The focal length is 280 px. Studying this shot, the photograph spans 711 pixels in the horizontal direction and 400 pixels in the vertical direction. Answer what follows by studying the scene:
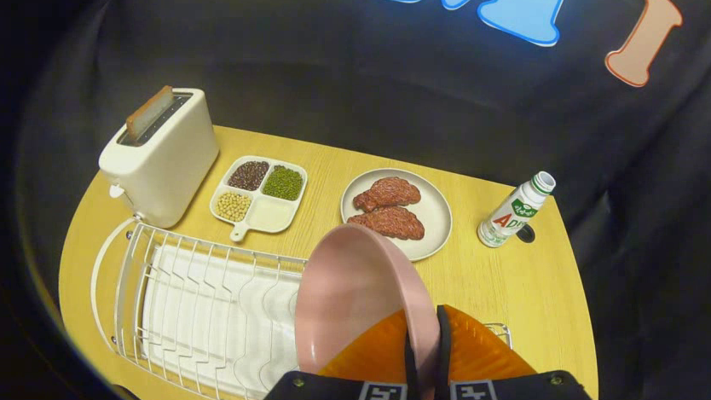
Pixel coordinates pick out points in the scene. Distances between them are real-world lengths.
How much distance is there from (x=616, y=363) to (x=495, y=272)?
64.4 centimetres

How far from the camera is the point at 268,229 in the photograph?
0.456m

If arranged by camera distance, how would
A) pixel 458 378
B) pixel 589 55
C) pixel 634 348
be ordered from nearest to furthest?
pixel 458 378 → pixel 589 55 → pixel 634 348

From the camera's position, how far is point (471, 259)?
0.463 metres

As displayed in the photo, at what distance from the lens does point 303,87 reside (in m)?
0.540

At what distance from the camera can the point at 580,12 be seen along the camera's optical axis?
0.812ft

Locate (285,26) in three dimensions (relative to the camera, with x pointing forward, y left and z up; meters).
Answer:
(0.430, 0.164, 0.373)

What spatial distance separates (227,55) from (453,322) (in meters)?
0.659

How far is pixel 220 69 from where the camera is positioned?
0.516 meters

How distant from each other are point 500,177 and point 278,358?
2.140 ft

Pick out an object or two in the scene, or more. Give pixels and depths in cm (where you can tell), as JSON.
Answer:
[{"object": "white wire dish rack", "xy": [206, 306]}, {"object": "toaster", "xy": [160, 154]}, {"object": "wooden table", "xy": [523, 290], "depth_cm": 42.0}, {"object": "bottle", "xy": [516, 209], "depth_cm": 39.3}, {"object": "square black-and-white marker", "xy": [382, 394], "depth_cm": 6.3}, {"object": "pink plate", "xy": [353, 299], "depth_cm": 21.8}]

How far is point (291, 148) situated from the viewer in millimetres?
624

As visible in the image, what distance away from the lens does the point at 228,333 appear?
0.334 meters

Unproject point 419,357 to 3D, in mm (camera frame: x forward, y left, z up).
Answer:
(89, -20, -69)

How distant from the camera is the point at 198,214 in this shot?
0.473 meters

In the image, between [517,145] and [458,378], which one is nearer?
[458,378]

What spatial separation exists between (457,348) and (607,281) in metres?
0.889

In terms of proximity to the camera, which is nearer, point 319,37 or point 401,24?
point 401,24
